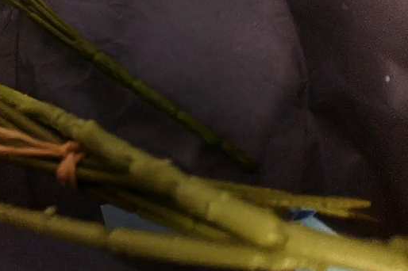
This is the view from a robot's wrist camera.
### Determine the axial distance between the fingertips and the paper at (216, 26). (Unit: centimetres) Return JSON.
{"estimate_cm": 4.8}

